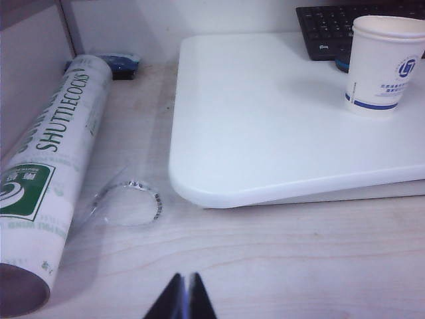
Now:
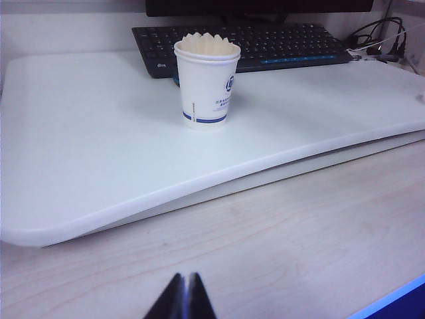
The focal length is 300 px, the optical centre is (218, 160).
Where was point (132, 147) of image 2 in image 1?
[292, 130]
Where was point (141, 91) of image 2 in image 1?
[300, 73]
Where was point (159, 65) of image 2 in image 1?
[321, 46]
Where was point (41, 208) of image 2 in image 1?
[213, 174]
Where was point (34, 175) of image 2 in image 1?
[206, 143]
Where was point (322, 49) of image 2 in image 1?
out of view
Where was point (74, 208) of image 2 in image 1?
[241, 179]
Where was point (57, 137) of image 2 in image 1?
[224, 111]
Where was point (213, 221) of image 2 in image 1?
[371, 223]
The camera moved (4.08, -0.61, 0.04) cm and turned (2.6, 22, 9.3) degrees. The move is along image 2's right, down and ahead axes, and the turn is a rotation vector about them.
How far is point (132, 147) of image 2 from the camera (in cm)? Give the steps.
Same point in image 1: (292, 130)
Lens distortion: small
Without the rotation = (292, 130) rotated by (-2.6, -22, -9.3) degrees = (171, 142)
Parallax in x = 171 − 132 = 39 px
Pixels from centre = 171 − 218 = -47 px
Depth = (focal length × move right − pixels from centre × move ahead) ÷ parallax = (300 × 4.08 − (-47) × 0.04) ÷ 39 = (1224 − (-1.88)) ÷ 39 = 1225.88 ÷ 39 = 31.4 cm
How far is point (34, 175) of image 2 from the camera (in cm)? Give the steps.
Same point in image 1: (206, 143)
Lens distortion: small
Without the rotation = (206, 143) rotated by (-2.6, -22, -9.3) degrees = (81, 168)
Parallax in x = 81 − 34 = 47 px
Pixels from centre = 81 − 218 = -137 px
Depth = (focal length × move right − pixels from centre × move ahead) ÷ parallax = (300 × 4.08 − (-137) × 0.04) ÷ 47 = (1224 − (-5.48)) ÷ 47 = 1229.48 ÷ 47 = 26.2 cm
